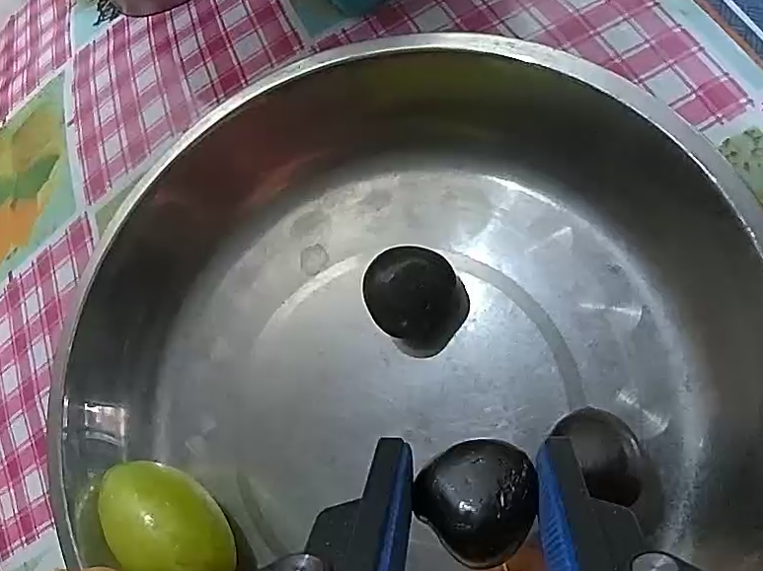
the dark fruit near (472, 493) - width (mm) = 24
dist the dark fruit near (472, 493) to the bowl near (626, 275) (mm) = 89
